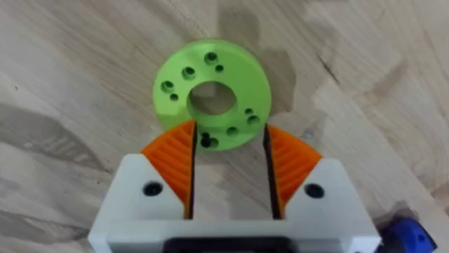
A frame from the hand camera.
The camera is 19.0 centimeters above the table.
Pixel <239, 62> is 2.0 centimeters above the table.
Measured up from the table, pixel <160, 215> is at 12.1 centimeters.
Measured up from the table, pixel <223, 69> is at 2.0 centimeters.
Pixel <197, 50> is 1.9 centimeters above the table.
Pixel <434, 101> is 0.0 centimeters above the table.
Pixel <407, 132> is 0.0 centimeters above the table.
